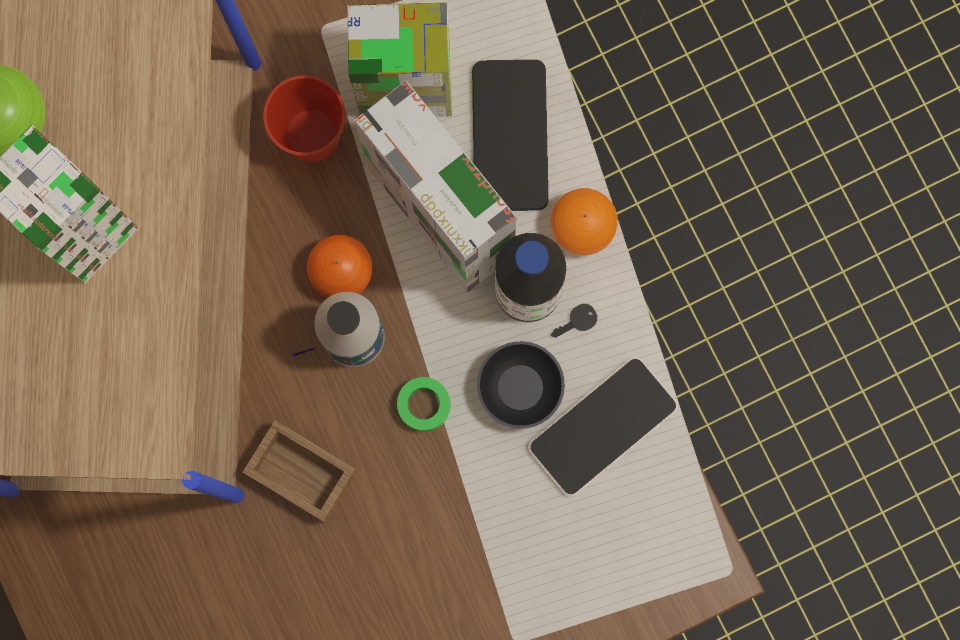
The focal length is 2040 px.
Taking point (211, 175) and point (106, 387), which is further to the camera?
point (211, 175)

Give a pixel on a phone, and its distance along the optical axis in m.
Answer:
(602,426), 2.021 m

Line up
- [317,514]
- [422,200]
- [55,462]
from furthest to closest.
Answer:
[317,514] → [422,200] → [55,462]

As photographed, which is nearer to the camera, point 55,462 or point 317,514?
point 55,462

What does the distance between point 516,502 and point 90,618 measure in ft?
1.429

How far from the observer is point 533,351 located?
2.020 metres

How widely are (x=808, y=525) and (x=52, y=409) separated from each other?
3.939 feet

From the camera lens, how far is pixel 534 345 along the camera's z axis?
6.587ft

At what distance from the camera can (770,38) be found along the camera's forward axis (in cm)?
269.9

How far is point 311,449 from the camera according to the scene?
199.4 cm

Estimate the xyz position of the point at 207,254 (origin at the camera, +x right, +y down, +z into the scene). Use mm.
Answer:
(-274, -66, 2044)

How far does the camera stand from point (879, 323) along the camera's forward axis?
264.9cm

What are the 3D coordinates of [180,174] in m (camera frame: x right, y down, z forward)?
(-0.258, -0.125, 1.752)

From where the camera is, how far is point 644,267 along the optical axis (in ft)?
8.728

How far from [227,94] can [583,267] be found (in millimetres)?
401

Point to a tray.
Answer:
(300, 471)

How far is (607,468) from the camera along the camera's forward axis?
201.7 centimetres

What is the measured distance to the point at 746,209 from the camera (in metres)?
2.669

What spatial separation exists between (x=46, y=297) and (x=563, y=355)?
547mm
